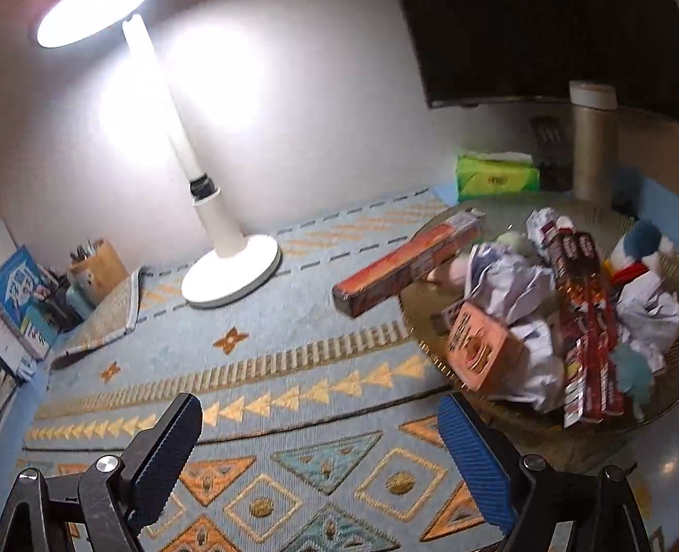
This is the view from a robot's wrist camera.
<question>please estimate depth for the long orange box at (412,263)
I need it in cm. Answer in JSON.</question>
<answer>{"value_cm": 22.3}</answer>
<question>how far is it the green tissue pack at (495,178) to the long orange box at (412,263)
I need it in cm. Answer in JSON.</question>
<answer>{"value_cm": 30.5}</answer>
<question>Compared to the small orange box at (479,346), how much farther from the lens is point (240,179)? I need it in cm. Answer in JSON.</question>
<answer>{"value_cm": 29.4}</answer>
<question>What's the z-distance of the long dark red box at (582,315) from the camera? I need it in cm. Answer in JSON.</question>
<answer>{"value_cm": 16.7}</answer>
